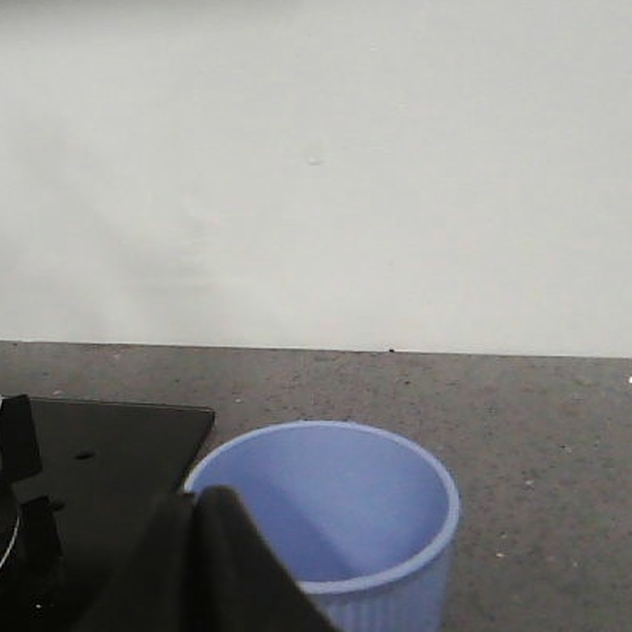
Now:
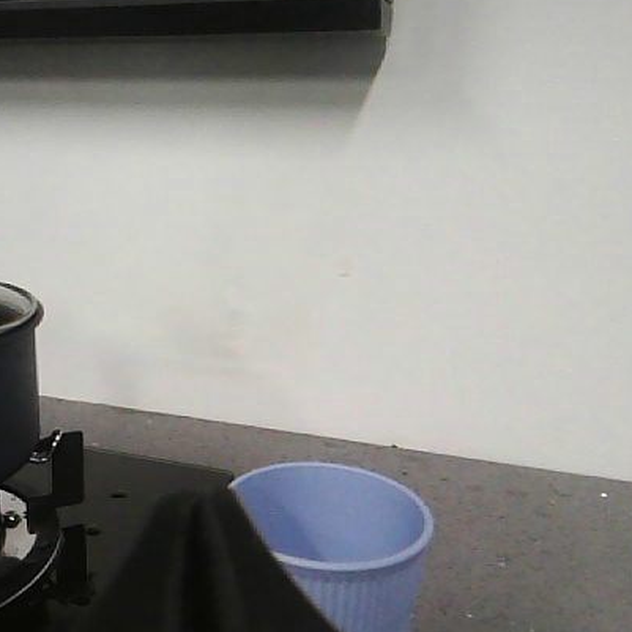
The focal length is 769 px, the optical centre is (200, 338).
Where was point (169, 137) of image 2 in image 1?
[88, 19]
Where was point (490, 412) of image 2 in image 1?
[497, 300]
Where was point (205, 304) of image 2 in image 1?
[160, 216]
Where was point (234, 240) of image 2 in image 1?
[182, 136]
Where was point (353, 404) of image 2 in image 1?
[341, 309]
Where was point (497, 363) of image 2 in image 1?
[501, 244]
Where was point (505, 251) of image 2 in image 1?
[502, 109]
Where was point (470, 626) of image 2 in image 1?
[503, 569]
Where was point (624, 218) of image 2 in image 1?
out of view
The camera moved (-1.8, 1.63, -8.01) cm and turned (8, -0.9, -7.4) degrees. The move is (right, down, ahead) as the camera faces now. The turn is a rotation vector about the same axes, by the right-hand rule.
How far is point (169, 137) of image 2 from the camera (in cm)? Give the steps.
Same point in image 1: (88, 19)
Lens distortion: small
Without the rotation = (88, 19) rotated by (-8, 0.9, 7.4) degrees = (138, 129)
Shift in x = 138 - 169 = -31 px
Pixels from centre = 138 - 200 = -62 px
Depth = (focal length · move right - pixels from centre · move ahead) / shift = (769 · (-1.8) - (-62) · (-8.01)) / (-31) = (-1384.2 - 496.62) / (-31) = -1880.82 / (-31) = 60.7 cm
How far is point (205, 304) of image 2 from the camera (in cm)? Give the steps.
Same point in image 1: (160, 216)
Lens distortion: small
Without the rotation = (160, 216) rotated by (-8, 0.9, 7.4) degrees = (181, 321)
Shift in x = 181 - 205 = -24 px
Pixels from centre = 181 - 200 = -19 px
Depth = (focal length · move right - pixels from centre · move ahead) / shift = (769 · (-1.8) - (-19) · (-8.01)) / (-24) = (-1384.2 - 152.19) / (-24) = -1536.39 / (-24) = 64.0 cm
